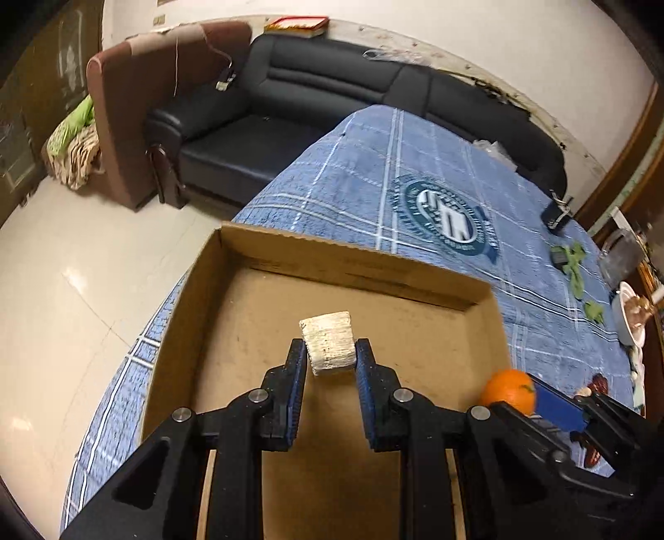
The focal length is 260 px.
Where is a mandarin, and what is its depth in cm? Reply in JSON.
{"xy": [508, 391], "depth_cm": 10.1}
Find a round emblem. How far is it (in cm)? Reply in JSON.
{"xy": [446, 218], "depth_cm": 26.9}
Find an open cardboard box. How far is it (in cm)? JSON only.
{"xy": [357, 266], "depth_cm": 16.2}
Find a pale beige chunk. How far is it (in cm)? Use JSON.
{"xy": [329, 343], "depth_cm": 10.9}
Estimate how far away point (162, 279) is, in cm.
94.6
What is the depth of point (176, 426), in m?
0.058
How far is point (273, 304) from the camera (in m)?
0.158
